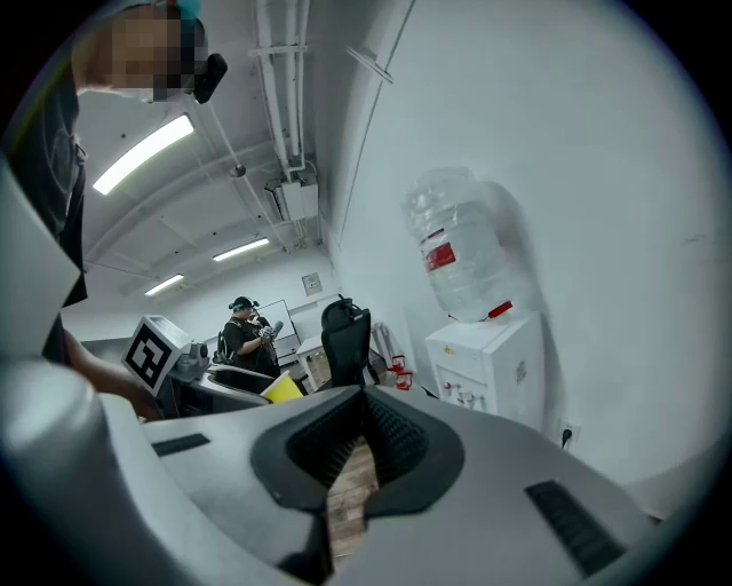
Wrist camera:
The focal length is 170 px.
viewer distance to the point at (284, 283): 3.91 m
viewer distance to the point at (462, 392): 0.50 m
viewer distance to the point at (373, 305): 2.13 m
